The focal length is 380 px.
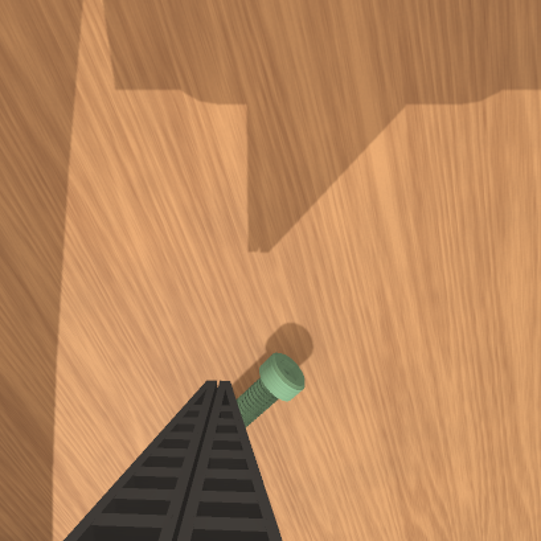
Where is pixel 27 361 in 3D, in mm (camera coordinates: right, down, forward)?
(-109, 41, 163)

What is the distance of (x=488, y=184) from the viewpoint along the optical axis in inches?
5.19

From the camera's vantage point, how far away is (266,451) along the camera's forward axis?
0.183 meters

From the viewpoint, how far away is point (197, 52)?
0.117 metres

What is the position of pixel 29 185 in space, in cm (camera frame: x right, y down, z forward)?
(-8.6, -3.0, 13.3)

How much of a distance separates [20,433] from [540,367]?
9.58 inches

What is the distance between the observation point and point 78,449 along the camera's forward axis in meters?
0.184

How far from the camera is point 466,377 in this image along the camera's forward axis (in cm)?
16.4

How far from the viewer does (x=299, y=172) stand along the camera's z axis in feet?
0.428

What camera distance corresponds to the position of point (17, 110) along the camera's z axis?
0.404 feet

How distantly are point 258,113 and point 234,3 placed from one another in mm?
30

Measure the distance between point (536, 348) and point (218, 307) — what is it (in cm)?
13.2

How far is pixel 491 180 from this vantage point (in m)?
0.131

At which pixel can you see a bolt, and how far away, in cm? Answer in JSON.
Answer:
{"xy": [271, 386], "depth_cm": 14.5}

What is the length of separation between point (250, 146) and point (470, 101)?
0.230ft
